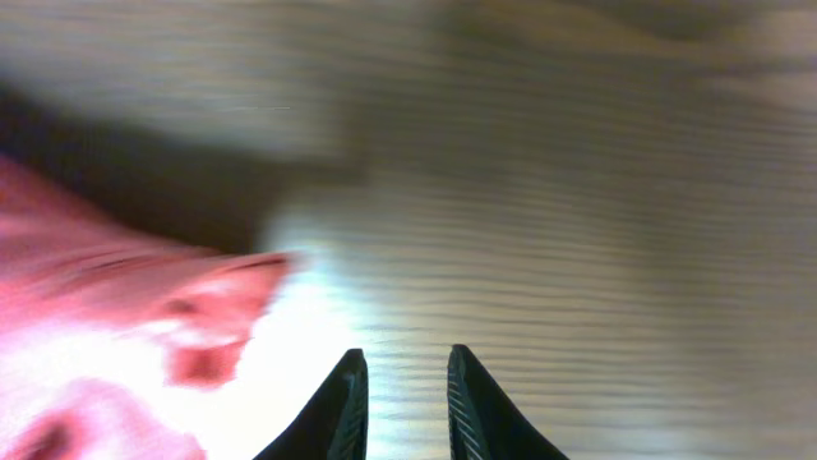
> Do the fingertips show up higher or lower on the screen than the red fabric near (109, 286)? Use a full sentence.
In the image, the fingertips appear lower than the red fabric near (109, 286).
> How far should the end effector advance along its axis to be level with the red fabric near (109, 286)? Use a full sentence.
For the fingertips to be even with the red fabric near (109, 286), the arm must advance 1.7in.
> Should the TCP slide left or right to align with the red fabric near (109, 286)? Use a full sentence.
In the photo, the red fabric near (109, 286) is found to the left of the gripper.
